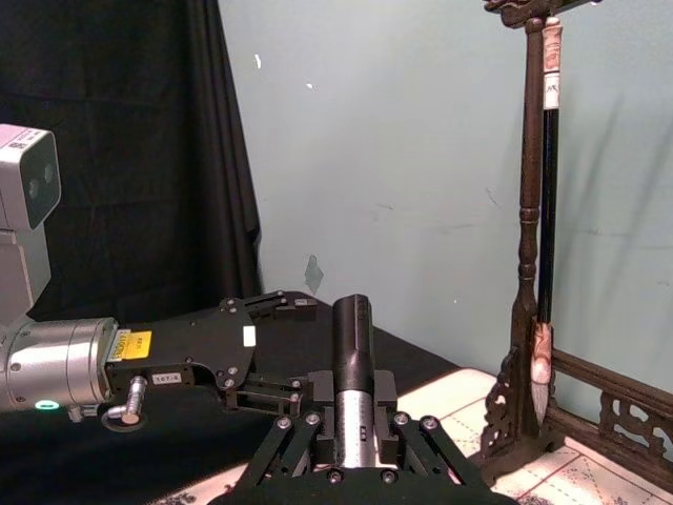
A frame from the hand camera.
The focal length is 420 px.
The z-distance from the camera to the point at [285, 226] is 844 millimeters.
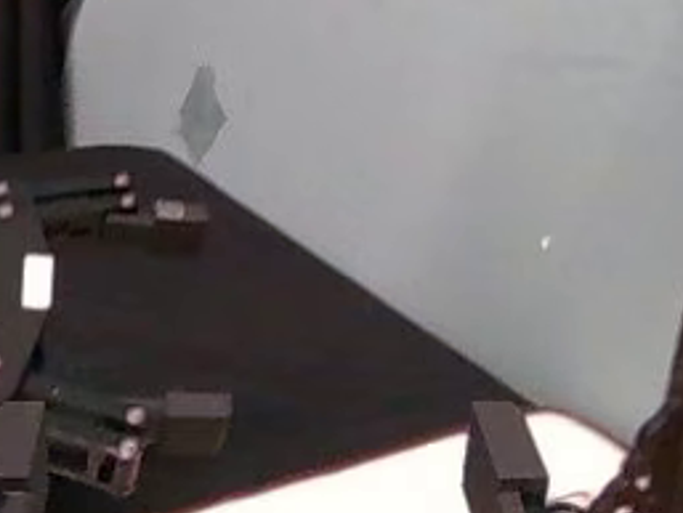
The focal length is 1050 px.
The z-distance from the camera to the point at [482, 309] is 567 millimeters.
